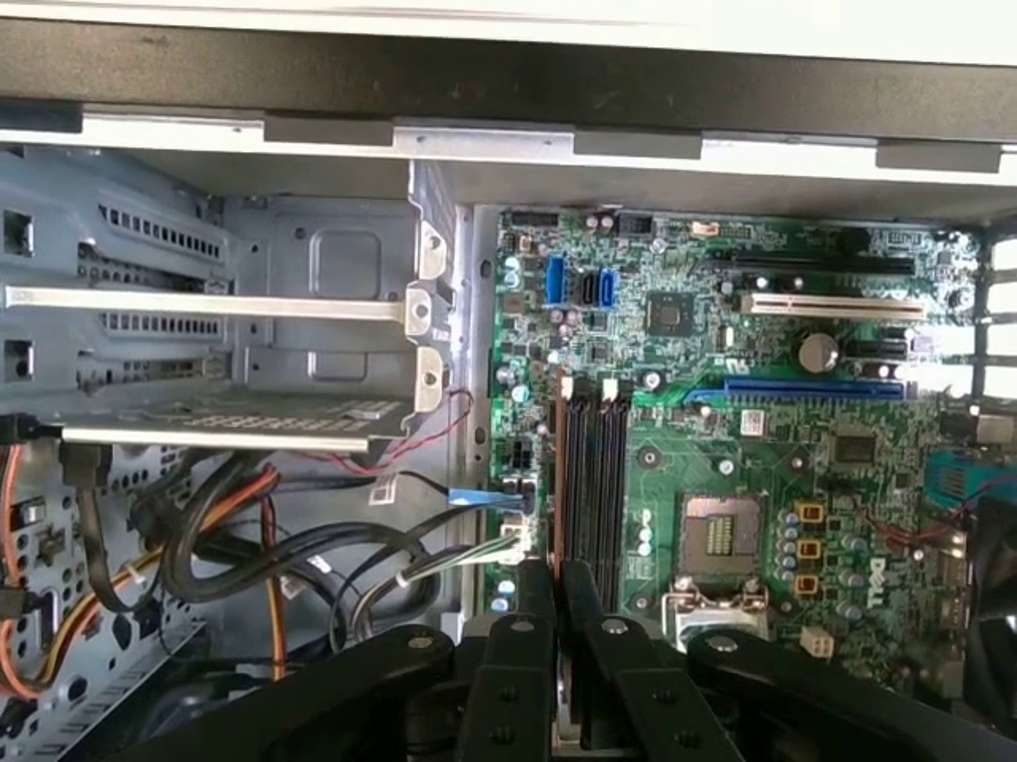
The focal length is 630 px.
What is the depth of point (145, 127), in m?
0.152
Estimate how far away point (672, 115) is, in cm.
15.0
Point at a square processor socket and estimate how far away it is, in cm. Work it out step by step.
Location: (719, 527)
Edges: (679, 535), (758, 535)
Apparent size = 758 − 679 = 79 px
Actual size ≈ 4.1 cm
Depth = focal length × actual size / apparent size = 630 × 4.1 / 79 = 32.7 cm
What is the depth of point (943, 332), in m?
0.314
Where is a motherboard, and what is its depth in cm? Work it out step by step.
Location: (725, 389)
Edges: (491, 440), (940, 463)
Apparent size = √((940 − 491)² + (463 − 440)²) = 450 px
Actual size ≈ 22.7 cm
Depth = focal length × actual size / apparent size = 630 × 22.7 / 450 = 31.8 cm
